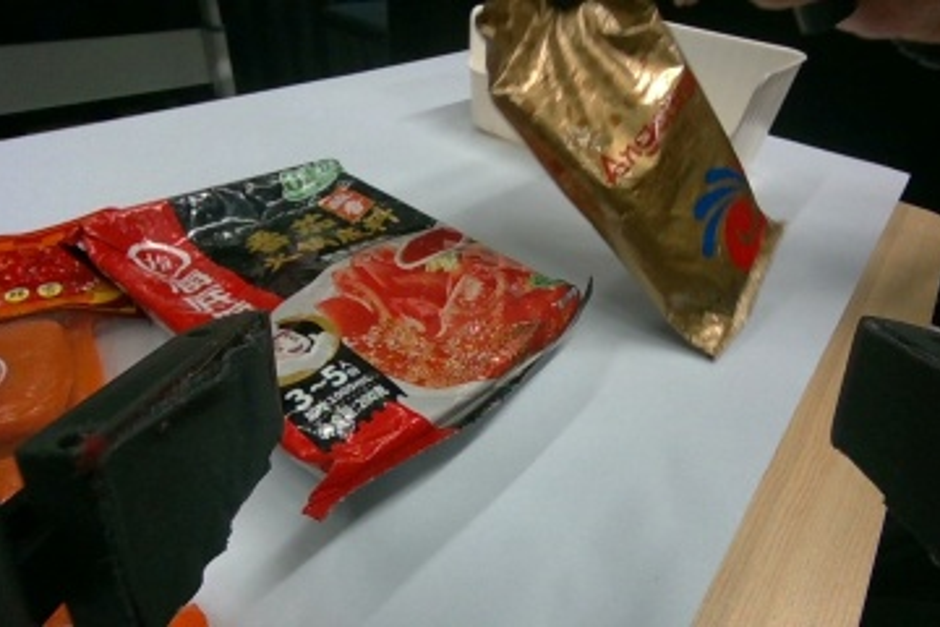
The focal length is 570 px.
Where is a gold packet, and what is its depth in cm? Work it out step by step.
Pixel: (594, 84)
Endpoints: (573, 200), (705, 98)
Size in the image = √((705 - 573)² + (200 - 98)²) = 167 px
Real size ≈ 7.3 cm
Depth = focal length × real size / size in the image = 570 × 7.3 / 167 = 24.9 cm
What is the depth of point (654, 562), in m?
0.184
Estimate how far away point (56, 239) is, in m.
0.276
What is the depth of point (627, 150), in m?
0.236
